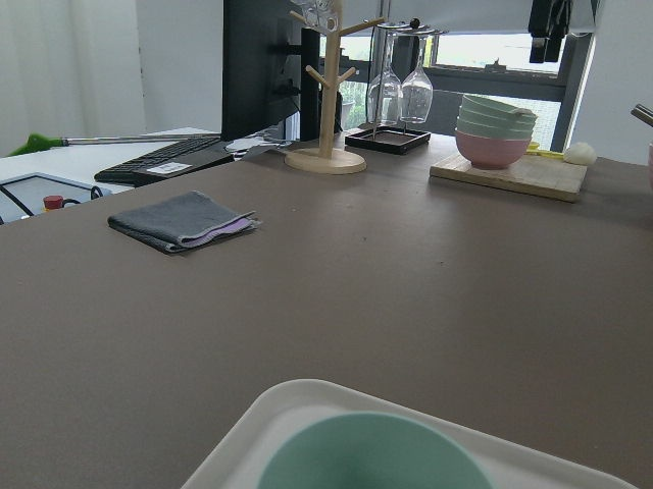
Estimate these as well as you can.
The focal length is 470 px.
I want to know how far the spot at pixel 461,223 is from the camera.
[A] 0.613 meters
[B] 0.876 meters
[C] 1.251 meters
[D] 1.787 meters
[A]
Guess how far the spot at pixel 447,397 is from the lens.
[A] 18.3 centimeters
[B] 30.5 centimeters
[B]
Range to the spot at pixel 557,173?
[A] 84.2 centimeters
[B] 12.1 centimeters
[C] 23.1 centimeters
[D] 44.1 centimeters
[A]
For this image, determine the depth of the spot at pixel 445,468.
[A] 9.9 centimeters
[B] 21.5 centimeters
[B]
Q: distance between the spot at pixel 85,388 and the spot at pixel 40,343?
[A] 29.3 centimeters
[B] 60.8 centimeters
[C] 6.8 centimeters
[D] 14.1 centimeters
[C]
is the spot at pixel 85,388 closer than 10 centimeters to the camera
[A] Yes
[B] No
[B]
